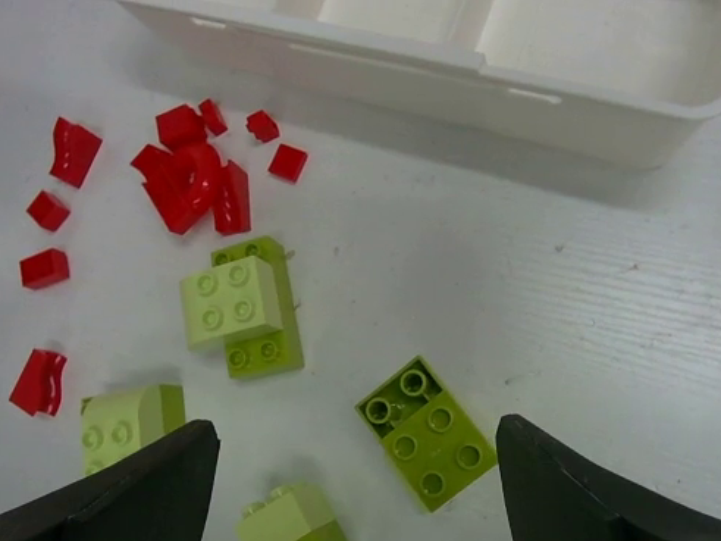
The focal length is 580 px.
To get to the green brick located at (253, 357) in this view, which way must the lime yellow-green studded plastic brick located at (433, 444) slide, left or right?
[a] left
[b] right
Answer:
a
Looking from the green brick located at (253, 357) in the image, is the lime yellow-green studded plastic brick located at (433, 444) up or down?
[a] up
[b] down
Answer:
b
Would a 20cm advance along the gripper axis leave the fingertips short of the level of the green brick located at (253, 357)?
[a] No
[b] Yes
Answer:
a
